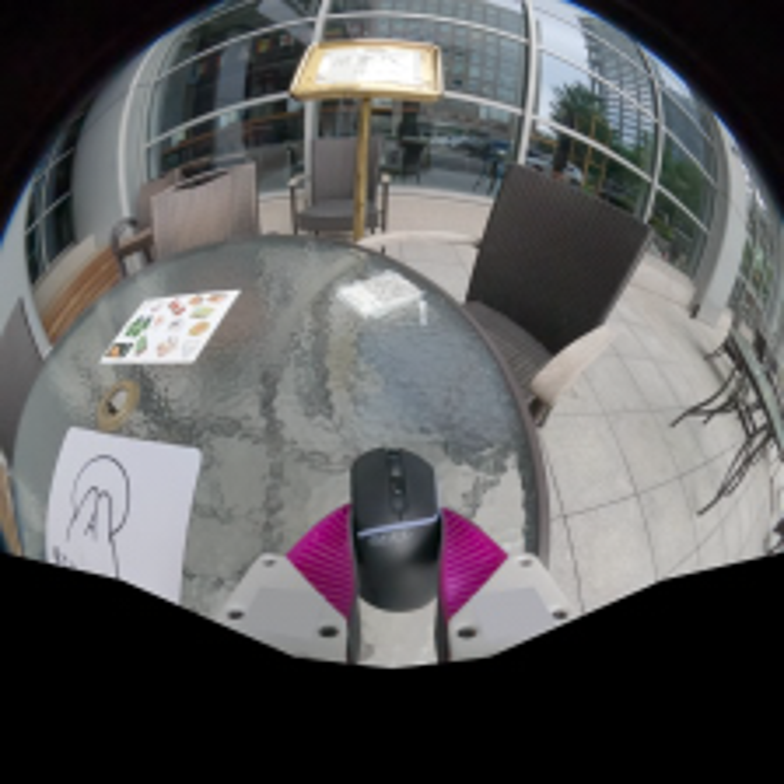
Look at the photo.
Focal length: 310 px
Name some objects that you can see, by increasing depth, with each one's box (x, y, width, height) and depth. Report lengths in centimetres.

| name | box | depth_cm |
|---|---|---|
| white sticker sheet | [102, 290, 140, 74] | 33.7 |
| dark wicker chair | [466, 164, 185, 260] | 75.2 |
| dark wicker chair | [150, 164, 109, 98] | 92.9 |
| dark wicker chair | [290, 136, 98, 98] | 174.0 |

